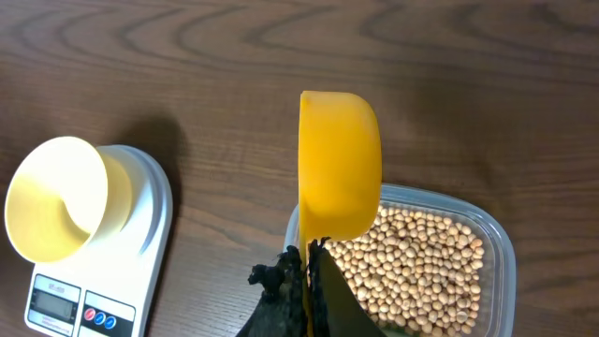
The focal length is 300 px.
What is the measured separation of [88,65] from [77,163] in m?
0.181

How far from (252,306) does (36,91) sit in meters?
0.430

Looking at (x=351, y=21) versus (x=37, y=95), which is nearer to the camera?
(x=351, y=21)

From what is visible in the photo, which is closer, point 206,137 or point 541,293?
point 541,293

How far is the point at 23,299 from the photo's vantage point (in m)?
0.366

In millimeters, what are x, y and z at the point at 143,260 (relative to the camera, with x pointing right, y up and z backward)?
(-160, -98, -315)

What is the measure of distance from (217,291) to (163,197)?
0.115m

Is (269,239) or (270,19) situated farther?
(270,19)

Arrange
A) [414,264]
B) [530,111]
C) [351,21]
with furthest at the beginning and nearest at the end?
1. [351,21]
2. [530,111]
3. [414,264]

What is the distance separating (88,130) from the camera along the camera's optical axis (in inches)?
15.53

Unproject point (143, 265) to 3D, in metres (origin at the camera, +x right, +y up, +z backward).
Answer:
(-0.159, -0.103, -0.314)

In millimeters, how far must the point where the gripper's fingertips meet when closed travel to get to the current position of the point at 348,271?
160

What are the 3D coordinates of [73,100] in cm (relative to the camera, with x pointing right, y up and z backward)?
(-30.4, 9.0, -41.0)

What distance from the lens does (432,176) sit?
0.291 meters

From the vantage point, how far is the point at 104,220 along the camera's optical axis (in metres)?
0.270

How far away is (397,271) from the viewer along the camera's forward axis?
0.759ft

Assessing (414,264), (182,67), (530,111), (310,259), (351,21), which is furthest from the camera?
(182,67)

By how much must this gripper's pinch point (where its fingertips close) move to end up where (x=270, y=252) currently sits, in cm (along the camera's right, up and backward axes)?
(-2.6, -5.3, -21.6)

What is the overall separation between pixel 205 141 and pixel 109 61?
196 millimetres

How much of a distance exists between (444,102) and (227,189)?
24.3cm

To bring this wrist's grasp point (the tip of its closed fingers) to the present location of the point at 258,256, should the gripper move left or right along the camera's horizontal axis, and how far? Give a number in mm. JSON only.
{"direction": "left", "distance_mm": 39}

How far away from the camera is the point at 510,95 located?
0.290 metres

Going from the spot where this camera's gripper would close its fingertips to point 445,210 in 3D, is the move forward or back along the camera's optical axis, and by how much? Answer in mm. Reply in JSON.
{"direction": "forward", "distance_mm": 128}

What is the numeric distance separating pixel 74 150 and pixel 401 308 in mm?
329

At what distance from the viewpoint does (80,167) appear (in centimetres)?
31.7

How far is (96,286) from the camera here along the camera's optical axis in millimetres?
323

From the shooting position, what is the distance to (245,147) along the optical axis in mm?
340
